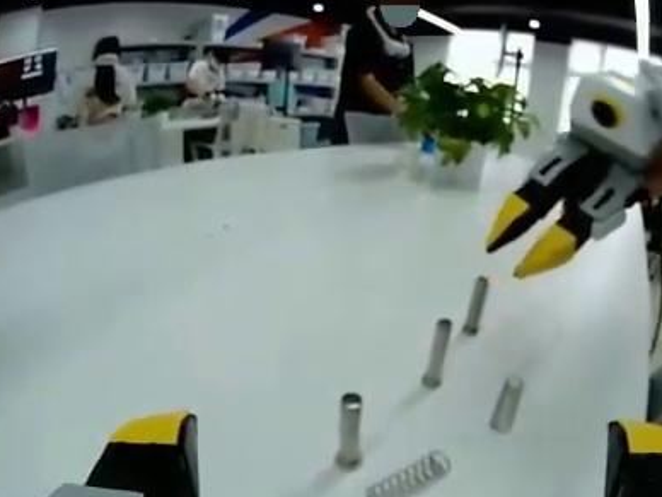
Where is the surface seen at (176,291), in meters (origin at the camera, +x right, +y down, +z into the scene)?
(-0.177, 0.046, 0.384)

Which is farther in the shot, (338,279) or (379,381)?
(338,279)

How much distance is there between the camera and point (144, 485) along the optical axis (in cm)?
6.6

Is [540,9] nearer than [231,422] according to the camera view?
No

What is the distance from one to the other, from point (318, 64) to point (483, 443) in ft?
15.971

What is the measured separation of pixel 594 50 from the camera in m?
3.153

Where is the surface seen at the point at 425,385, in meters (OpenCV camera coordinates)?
(0.070, 0.107, 0.260)

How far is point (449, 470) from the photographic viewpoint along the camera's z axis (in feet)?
0.605

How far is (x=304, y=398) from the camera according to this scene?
24.9cm

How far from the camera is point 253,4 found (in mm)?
4248

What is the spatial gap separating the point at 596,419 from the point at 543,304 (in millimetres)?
181

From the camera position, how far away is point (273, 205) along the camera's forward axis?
26.57 inches

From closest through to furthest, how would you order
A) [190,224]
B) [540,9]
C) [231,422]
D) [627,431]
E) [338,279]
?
[627,431], [231,422], [338,279], [190,224], [540,9]

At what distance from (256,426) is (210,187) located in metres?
0.670

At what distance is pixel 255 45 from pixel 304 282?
5.078 metres

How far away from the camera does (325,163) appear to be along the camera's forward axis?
1.114 m

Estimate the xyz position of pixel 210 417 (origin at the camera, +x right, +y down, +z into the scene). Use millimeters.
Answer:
(-90, 116, 227)

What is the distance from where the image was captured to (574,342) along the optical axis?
0.964 feet

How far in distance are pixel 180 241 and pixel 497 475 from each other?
48.8 cm

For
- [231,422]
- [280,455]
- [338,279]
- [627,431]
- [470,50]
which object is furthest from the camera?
[470,50]

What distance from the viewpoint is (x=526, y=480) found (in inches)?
6.60

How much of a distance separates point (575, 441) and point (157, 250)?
0.530 m

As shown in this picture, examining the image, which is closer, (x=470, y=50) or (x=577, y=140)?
(x=577, y=140)
